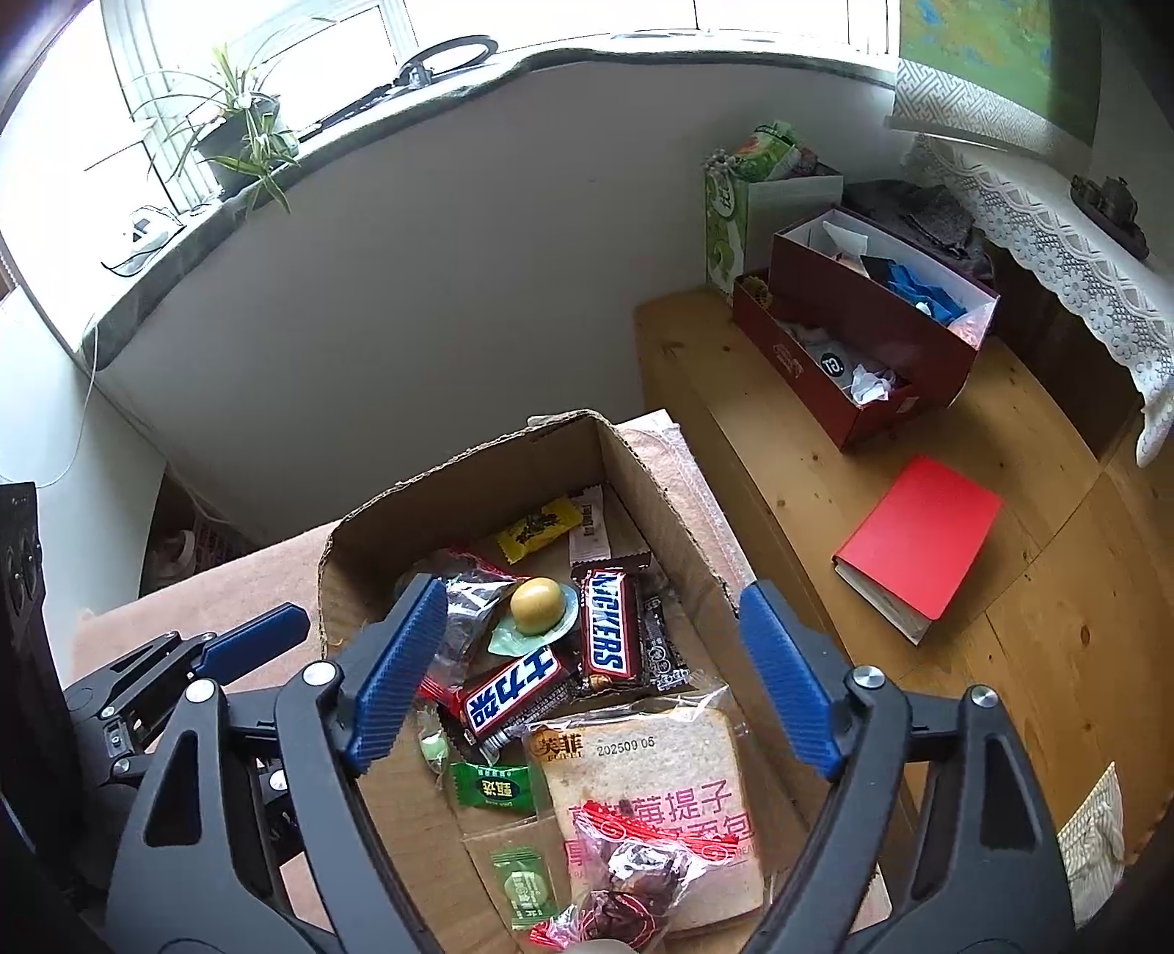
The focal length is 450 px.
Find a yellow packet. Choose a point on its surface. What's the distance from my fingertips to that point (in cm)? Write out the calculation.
Where the fingertips would meet: at (593, 588), depth ≈ 12.9 cm
Yellow packet: at (560, 514), depth ≈ 25.6 cm
Forward = object depth - fingertip depth = 25.6 - 12.9 = 12.7 cm
Right of the fingertips ≈ -1.8 cm
Down from the fingertips ≈ -0.8 cm
Distance = √(forward² + right² + down²) = √(12.7² + (-1.8)² + (-0.8)²) = 12.9 cm
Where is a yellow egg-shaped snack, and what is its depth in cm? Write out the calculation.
Location: (536, 604)
Edges: (512, 614), (564, 596)
Size in pixels = √((564 - 512)² + (614 - 596)²) = 55 px
True size ≈ 2.7 cm
Distance = focal length × true size / size in pixels = 450 × 2.7 / 55 = 22.1 cm
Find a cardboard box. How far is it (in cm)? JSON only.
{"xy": [837, 299], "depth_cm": 49.9}
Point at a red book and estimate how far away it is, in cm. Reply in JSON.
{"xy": [910, 555], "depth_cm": 40.2}
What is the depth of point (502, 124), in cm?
45.4
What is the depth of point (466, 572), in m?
0.223
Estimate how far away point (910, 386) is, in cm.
47.0
